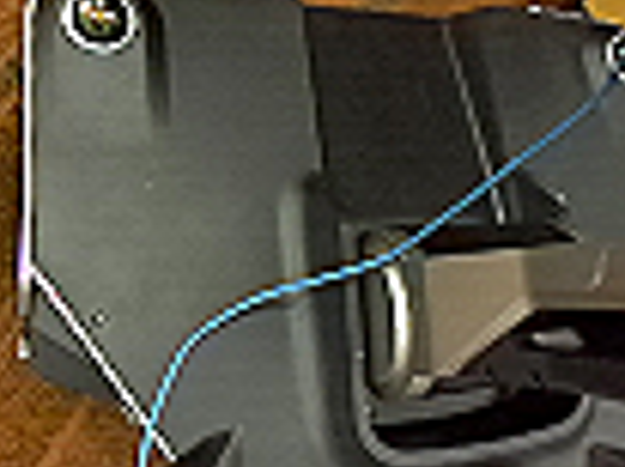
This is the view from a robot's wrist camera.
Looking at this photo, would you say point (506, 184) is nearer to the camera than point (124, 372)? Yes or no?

No

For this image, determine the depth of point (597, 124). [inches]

22.6 inches

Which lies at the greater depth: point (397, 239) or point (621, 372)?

Point (397, 239)

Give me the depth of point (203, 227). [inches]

16.3 inches

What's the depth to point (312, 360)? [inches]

15.8 inches

